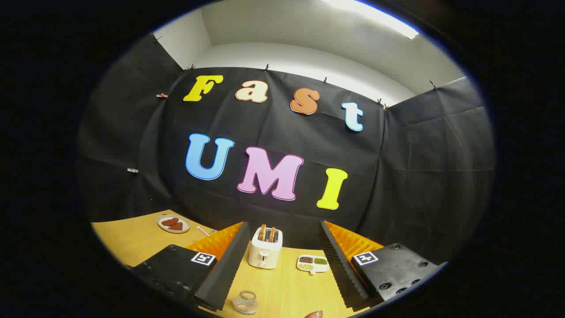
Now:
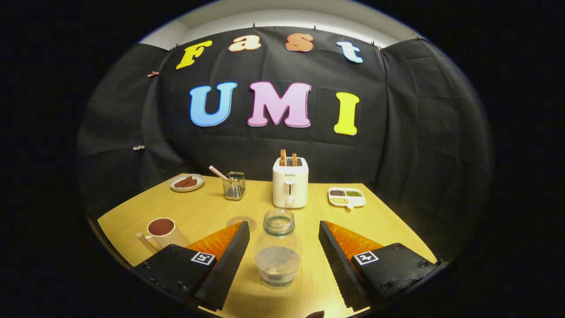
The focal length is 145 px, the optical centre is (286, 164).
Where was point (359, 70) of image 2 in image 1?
[356, 139]
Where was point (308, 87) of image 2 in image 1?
[300, 161]
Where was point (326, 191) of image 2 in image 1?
[296, 258]
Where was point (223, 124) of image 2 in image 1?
[214, 181]
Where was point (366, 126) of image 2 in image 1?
[348, 201]
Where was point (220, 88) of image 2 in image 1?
[218, 143]
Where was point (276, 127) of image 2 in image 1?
[262, 196]
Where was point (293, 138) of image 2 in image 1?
[276, 208]
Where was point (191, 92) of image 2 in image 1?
[191, 137]
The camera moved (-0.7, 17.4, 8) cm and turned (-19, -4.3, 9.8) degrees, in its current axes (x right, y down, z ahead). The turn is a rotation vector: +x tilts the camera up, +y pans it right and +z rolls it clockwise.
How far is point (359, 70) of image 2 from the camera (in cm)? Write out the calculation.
Match in image 1: (356, 139)
Lens distortion: too large to triangulate
Depth by eye ~ 64.9 cm
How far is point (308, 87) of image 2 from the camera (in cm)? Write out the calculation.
Match in image 1: (300, 161)
Lens distortion: too large to triangulate
Depth by eye ~ 69.0 cm
